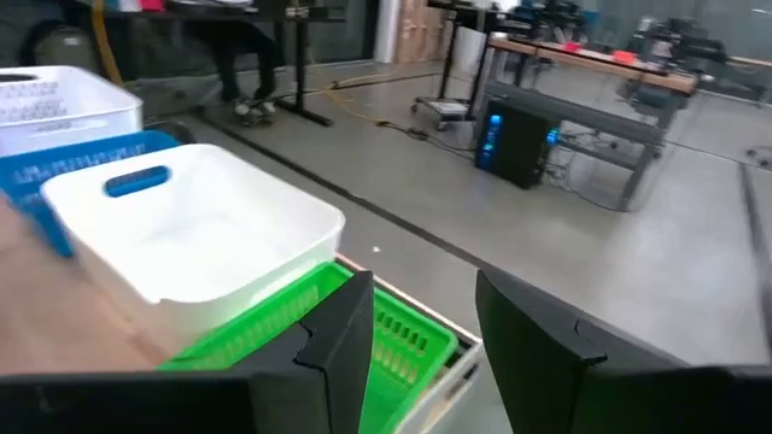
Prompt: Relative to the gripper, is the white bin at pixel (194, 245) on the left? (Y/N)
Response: Y.

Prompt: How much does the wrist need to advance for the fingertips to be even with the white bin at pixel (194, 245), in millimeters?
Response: 242 mm.

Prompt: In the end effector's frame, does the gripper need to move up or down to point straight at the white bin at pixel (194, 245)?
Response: Down.

